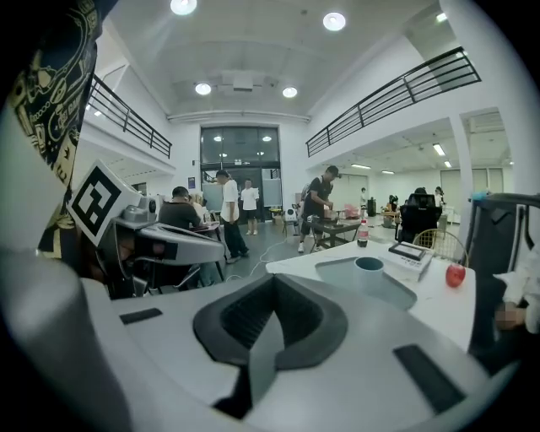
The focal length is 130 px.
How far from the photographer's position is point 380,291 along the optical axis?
295 mm

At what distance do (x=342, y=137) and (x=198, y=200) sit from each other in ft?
17.72

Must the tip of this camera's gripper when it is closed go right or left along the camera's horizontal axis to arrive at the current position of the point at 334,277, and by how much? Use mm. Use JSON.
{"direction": "right", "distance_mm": 238}

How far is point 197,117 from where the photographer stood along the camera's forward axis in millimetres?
4072

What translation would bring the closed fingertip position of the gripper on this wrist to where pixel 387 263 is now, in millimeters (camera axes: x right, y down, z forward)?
(462, 144, 280)

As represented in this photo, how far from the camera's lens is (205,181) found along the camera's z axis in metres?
4.90

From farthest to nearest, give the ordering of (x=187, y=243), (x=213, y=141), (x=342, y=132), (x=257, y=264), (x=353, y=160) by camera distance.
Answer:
(x=213, y=141) > (x=353, y=160) > (x=342, y=132) > (x=257, y=264) > (x=187, y=243)

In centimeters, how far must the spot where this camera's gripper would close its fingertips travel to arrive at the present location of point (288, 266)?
48.9

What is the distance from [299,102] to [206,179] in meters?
5.05

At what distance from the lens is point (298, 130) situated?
17.666 ft

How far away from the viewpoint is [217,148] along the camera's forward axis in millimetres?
4900

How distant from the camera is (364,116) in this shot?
247.1cm

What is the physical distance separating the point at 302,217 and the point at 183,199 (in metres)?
1.88

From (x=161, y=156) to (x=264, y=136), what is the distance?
432.3 cm

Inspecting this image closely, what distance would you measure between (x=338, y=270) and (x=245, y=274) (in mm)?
1570

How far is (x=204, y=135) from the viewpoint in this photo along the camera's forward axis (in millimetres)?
4685

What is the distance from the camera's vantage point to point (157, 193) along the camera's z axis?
4.12m

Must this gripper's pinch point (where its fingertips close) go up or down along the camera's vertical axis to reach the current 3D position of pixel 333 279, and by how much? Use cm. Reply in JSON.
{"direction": "down", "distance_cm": 18.6}

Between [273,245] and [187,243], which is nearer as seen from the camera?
[187,243]

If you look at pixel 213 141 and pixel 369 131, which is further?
pixel 213 141

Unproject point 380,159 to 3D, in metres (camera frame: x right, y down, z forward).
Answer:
(3.846, -1.974, 3.539)

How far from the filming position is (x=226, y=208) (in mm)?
1960

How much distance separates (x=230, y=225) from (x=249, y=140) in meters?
4.75

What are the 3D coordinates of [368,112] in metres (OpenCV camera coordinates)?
(2.462, -2.638, 2.305)

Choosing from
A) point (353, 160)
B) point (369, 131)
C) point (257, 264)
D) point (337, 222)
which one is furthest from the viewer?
point (353, 160)

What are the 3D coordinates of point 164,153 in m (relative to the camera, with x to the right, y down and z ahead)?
(-4.132, -2.313, 3.669)

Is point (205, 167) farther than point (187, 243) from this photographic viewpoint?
Yes
